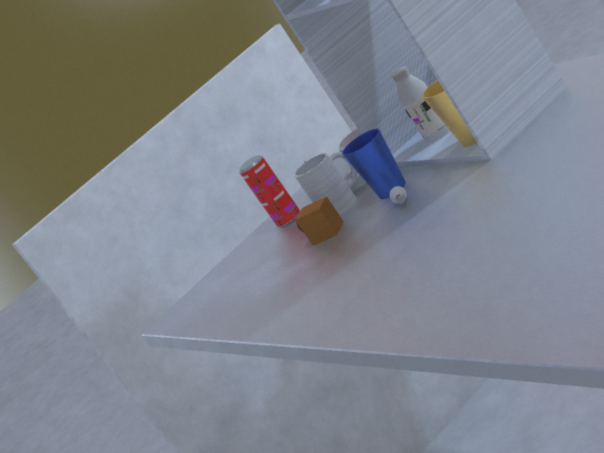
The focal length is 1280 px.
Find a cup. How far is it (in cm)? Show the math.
Pixel: (374, 162)
Opposite edges: (361, 175), (391, 154)
Span in the image = sqrt((391 - 361)**2 + (175 - 154)**2) = 37 px
True span ~ 6.2 cm
Depth = focal length * true span / span in the image = 1280 * 6.2 / 37 = 214.5 cm
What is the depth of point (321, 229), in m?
2.17
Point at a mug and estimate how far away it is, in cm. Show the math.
Pixel: (327, 181)
Opposite edges: (312, 157), (350, 207)
Span in the image = sqrt((350 - 312)**2 + (207 - 157)**2) = 63 px
True span ~ 11.5 cm
Depth = focal length * true span / span in the image = 1280 * 11.5 / 63 = 233.7 cm
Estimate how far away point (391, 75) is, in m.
2.32
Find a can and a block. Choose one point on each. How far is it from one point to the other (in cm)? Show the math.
Can: pixel (269, 191), depth ~ 234.4 cm
Block: pixel (319, 221), depth ~ 216.4 cm
Offset across the image ~ 10.5 cm
Depth offset = 234.4 - 216.4 = 18.0 cm
Total distance = sqrt(offset across the image**2 + depth offset**2) = sqrt(10.5**2 + 18.0**2) = 20.8 cm
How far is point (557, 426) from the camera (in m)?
2.73
